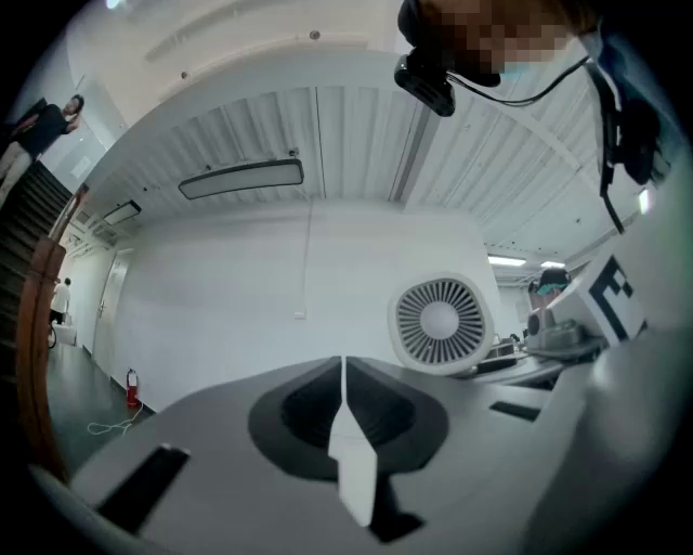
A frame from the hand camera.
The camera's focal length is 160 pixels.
(1) So how far is the long lamp at [239, 180] from the high white slatted ceiling at [357, 140]?
Solution: 39.5 inches
(2) Looking at this photo, what's the depth of the high white slatted ceiling at [357, 140]?
Solution: 43.9 inches
(3) Is the long lamp at [239, 180] more remote from the camera than the point at [404, 218]?
Solution: no
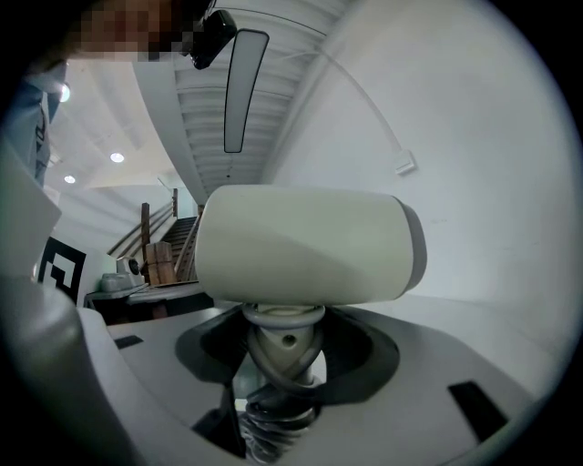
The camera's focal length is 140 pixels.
(4) So how far is the point at [267, 132] from the point at [198, 160]?
Solution: 43.1 inches
(5) Looking at this photo, what's the depth of the point at [295, 163]?
Solution: 51.0 inches
(6) Is the point at [267, 132] more remote from the camera than the point at [355, 188]?
Solution: yes
